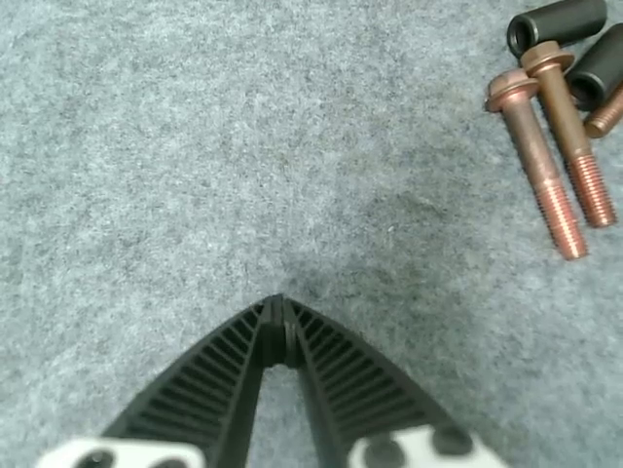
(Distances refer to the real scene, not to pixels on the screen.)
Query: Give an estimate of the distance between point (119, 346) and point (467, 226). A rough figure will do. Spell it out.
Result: Thirteen centimetres.
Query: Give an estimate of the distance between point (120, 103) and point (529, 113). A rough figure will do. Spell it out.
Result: Sixteen centimetres.
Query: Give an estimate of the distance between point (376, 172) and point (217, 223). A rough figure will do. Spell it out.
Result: Seven centimetres.
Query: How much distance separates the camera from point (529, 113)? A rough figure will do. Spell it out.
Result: Seventeen centimetres.
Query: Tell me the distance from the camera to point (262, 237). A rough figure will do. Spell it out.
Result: Seventeen centimetres.
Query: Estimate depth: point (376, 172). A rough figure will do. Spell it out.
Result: Seventeen centimetres.
